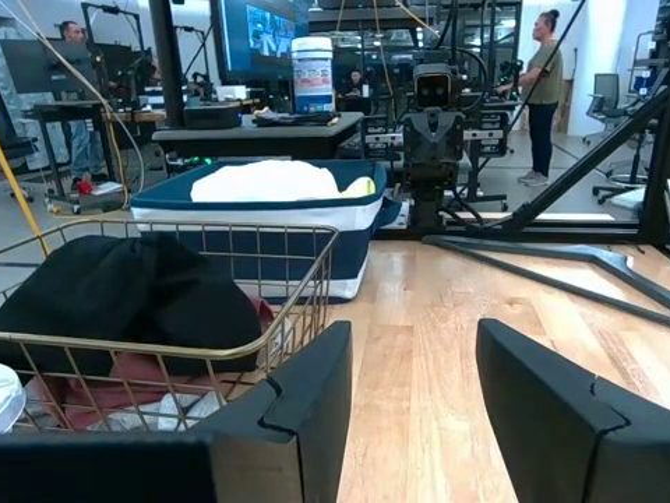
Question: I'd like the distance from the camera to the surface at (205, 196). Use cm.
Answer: 55.0 cm

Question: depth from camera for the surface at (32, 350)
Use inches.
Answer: 11.0 in

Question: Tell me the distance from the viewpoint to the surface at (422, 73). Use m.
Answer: 0.568 m

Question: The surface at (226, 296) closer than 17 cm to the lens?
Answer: no

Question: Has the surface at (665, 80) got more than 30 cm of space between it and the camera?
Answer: yes

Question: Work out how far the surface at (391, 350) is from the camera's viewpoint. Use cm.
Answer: 44.8 cm

